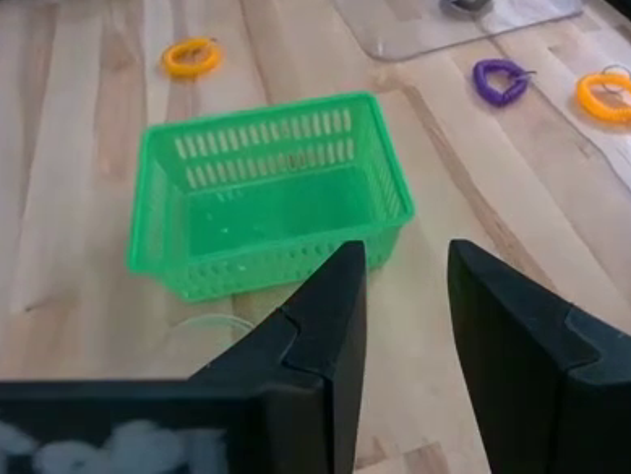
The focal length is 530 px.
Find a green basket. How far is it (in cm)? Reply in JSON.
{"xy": [270, 182], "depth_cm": 37.5}
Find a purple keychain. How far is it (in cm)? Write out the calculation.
Position in the image: (519, 75)
Endpoints: (473, 68), (522, 94)
Size in the image = sqrt((522 - 473)^2 + (94 - 68)^2) = 55 px
True size: about 4.7 cm
Distance = focal length * true size / size in the image = 530 * 4.7 / 55 = 45.3 cm
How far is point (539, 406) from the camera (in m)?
0.067
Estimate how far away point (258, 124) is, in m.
0.348
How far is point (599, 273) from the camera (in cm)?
31.8
